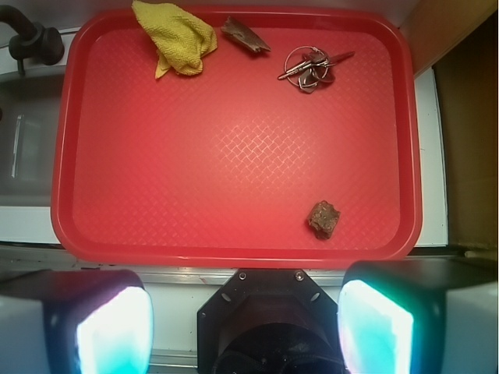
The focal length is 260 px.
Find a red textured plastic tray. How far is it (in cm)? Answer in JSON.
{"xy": [205, 169], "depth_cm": 29.7}
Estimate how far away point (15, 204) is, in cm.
30.8
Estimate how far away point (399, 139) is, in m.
0.287
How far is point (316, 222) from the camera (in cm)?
27.2
